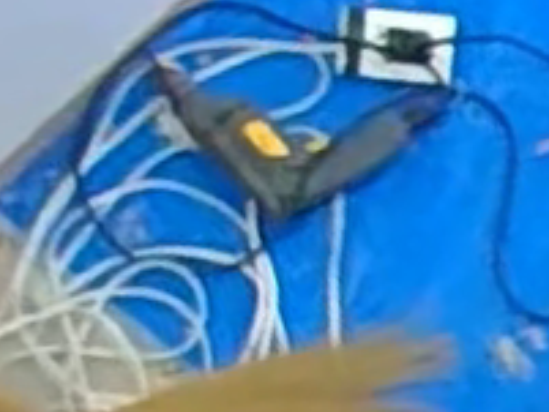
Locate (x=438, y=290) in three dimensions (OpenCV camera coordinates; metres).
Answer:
(0.163, 0.084, 1.808)

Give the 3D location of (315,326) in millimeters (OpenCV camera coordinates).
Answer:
(40, 118, 1798)

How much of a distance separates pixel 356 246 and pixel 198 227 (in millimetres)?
158

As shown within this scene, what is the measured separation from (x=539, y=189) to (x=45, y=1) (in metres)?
0.54

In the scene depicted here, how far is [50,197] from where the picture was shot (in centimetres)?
183.7

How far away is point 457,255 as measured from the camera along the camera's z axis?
71.78 inches

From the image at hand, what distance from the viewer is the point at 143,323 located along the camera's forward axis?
1.76 m

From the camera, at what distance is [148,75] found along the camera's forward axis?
1899mm

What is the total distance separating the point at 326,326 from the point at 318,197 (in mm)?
132

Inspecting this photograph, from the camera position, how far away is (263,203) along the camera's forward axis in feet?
5.99

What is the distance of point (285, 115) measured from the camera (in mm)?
1866

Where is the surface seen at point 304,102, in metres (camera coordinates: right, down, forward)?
(0.031, -0.107, 1.883)

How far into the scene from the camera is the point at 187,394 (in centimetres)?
170.9

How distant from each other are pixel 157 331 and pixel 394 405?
0.778 feet

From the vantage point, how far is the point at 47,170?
1853mm

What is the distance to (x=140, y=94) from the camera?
6.172 ft
